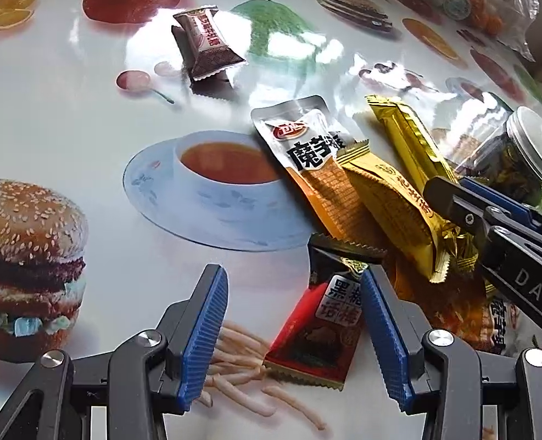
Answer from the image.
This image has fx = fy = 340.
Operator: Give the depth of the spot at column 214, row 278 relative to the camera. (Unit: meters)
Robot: The spot at column 214, row 278 sits about 0.113m away.
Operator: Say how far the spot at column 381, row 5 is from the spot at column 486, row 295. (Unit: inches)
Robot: About 13.5in, straight-line.
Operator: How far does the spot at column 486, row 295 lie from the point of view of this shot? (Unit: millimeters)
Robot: Roughly 165mm.
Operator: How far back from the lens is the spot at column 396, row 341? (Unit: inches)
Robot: It's roughly 3.0in from the lens.
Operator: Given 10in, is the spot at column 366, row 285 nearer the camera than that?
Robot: Yes.
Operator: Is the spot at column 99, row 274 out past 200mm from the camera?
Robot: No.
